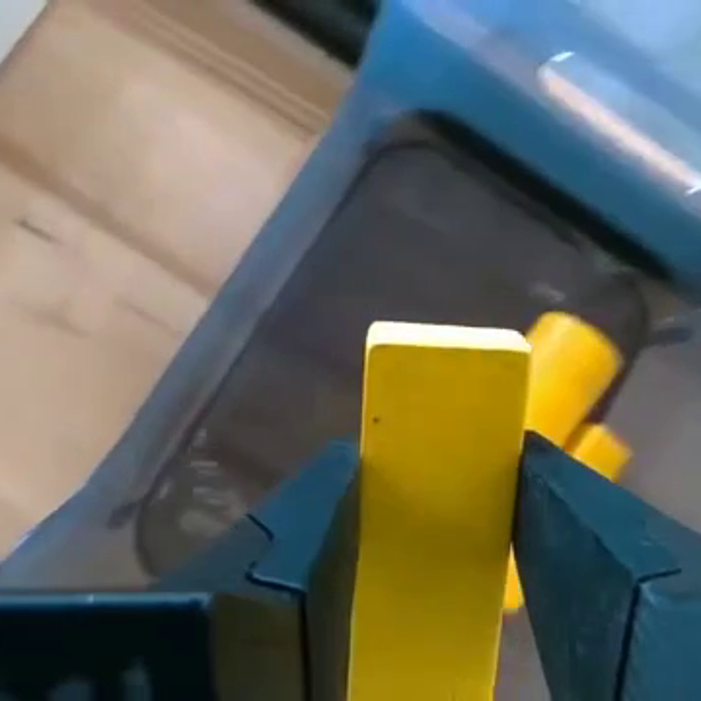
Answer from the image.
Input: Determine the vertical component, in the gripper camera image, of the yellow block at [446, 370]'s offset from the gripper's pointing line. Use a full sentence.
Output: The vertical component of the yellow block at [446, 370]'s offset from the gripper axis, in the wrist image, is 2.1 centimetres up.
